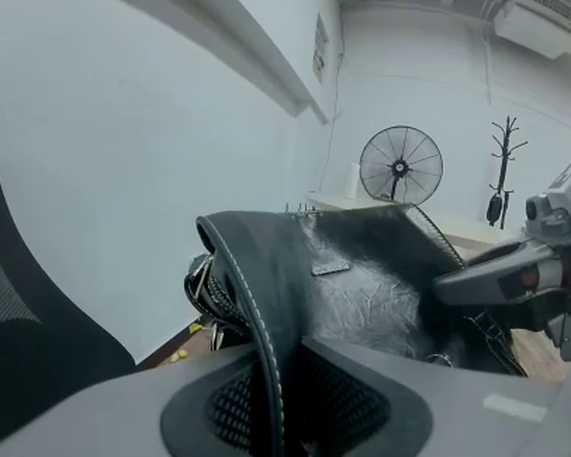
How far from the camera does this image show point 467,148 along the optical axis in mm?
1816

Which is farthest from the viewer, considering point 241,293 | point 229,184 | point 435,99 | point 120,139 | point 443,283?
point 435,99

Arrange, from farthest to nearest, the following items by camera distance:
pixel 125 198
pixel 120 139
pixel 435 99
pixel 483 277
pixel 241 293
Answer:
pixel 435 99
pixel 125 198
pixel 120 139
pixel 483 277
pixel 241 293

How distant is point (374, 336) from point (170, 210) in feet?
2.629

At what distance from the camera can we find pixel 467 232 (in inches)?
19.06

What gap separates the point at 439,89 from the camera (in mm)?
1814

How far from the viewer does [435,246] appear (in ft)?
0.566

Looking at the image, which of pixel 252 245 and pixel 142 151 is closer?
pixel 252 245

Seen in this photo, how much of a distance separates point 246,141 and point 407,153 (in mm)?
1537

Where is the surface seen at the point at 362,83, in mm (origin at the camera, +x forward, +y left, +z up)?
(2073, -850, 1639)

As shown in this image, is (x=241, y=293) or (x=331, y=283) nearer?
(x=241, y=293)

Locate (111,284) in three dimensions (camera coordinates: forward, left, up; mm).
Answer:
(547, 549, -170)

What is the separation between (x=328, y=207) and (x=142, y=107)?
663 millimetres

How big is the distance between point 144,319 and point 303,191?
1702 mm

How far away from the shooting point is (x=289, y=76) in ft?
3.923

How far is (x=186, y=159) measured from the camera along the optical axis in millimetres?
766

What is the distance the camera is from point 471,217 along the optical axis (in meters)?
1.891

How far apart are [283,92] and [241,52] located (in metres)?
0.551

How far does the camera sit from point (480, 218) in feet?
6.091

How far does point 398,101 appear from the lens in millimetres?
1986

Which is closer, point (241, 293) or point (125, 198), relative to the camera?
point (241, 293)

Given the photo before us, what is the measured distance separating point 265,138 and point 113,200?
3.251 ft

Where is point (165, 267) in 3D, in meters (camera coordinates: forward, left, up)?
(0.758, 0.471, -0.150)
